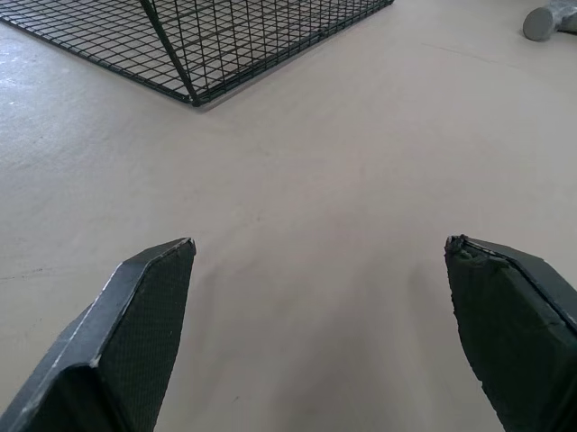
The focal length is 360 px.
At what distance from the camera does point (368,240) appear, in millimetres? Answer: 136 mm.
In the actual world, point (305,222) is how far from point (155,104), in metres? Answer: 0.124 m.
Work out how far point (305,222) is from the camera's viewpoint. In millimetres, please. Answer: 144 mm.
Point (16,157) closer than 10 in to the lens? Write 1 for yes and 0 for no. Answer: 1
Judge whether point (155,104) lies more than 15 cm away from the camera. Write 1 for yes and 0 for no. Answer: 1
